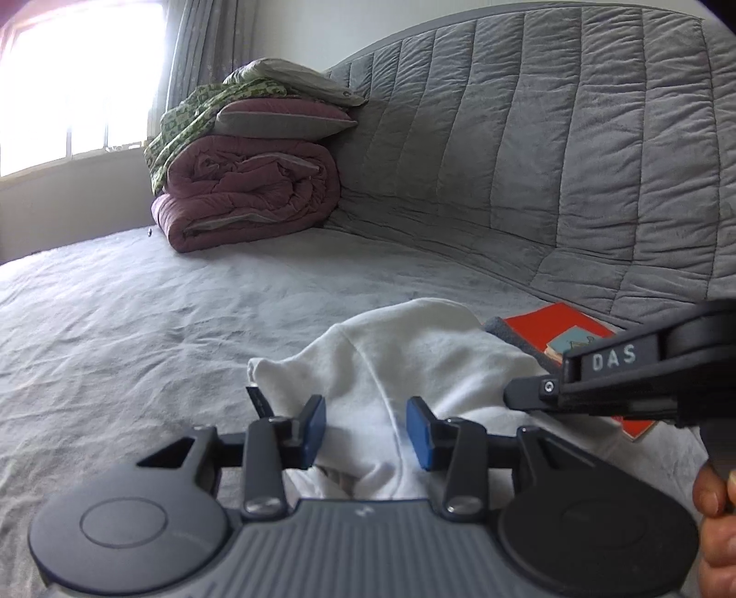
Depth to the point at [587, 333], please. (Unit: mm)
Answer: 360mm
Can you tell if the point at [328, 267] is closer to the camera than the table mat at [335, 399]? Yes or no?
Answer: I can't see the table mat here.
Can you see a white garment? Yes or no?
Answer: yes
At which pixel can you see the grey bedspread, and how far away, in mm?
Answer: [138, 322], 392mm
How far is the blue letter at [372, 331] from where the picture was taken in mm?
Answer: I don't see the blue letter anywhere in the frame.
